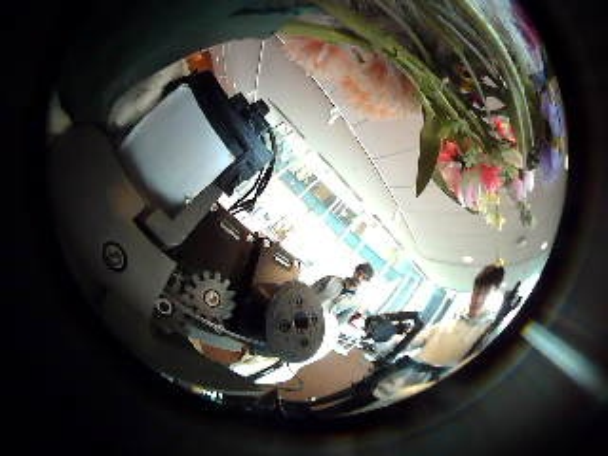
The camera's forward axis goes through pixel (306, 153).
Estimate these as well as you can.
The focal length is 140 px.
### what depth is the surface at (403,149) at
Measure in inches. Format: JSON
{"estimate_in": 60.4}

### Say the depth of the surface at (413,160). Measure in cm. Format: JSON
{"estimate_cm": 150.3}

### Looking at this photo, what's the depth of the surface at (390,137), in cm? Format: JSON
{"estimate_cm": 160.6}

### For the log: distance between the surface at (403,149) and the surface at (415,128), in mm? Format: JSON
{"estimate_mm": 331}

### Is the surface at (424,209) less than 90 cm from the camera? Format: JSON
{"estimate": false}

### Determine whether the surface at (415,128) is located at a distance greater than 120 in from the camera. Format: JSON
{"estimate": false}

